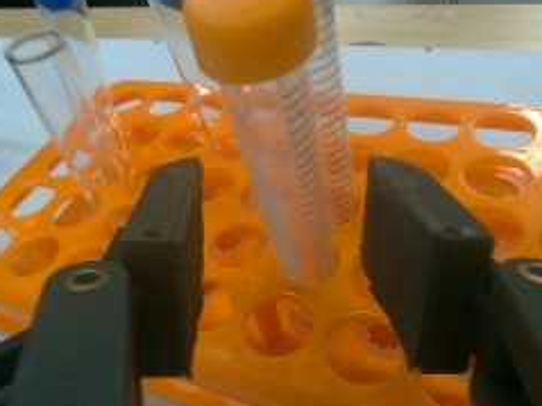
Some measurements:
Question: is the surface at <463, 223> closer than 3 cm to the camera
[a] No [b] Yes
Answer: a

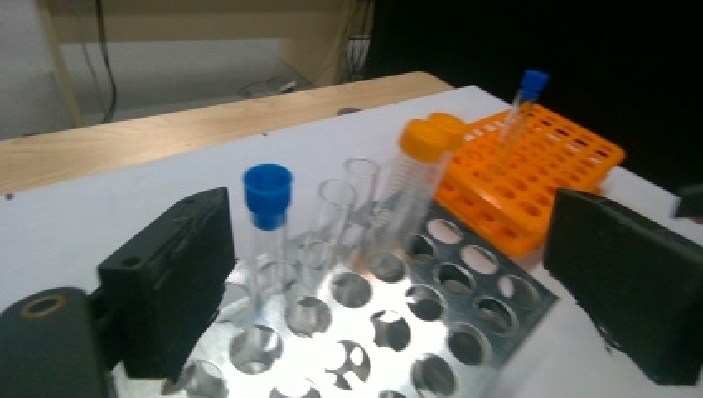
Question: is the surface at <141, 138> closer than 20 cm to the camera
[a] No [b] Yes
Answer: a

